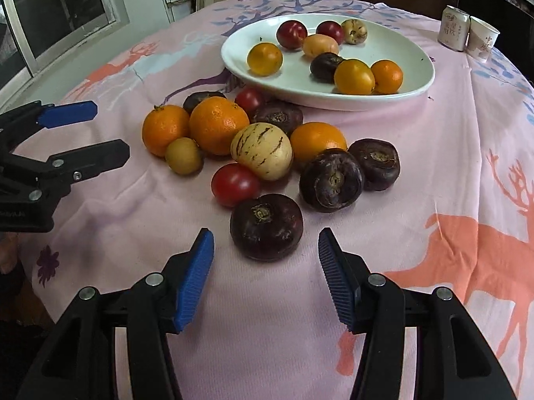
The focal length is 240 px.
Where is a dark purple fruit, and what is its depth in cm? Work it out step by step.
Pixel: (332, 180)
Edge pixels: (307, 203), (356, 160)
Span in pixels = sqrt((356 - 307)**2 + (203 - 160)**2) = 65 px
True span ~ 3.9 cm
Distance from the camera = focal length * true span / span in pixels = 240 * 3.9 / 65 = 14.4 cm
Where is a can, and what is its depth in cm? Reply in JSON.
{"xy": [456, 42], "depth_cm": 32.3}
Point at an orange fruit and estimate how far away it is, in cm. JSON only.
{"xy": [216, 118], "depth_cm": 16.6}
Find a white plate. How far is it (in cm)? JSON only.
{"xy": [236, 45], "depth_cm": 28.1}
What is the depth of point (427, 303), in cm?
6.4
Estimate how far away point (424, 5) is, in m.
0.768
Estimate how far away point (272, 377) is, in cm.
8.5
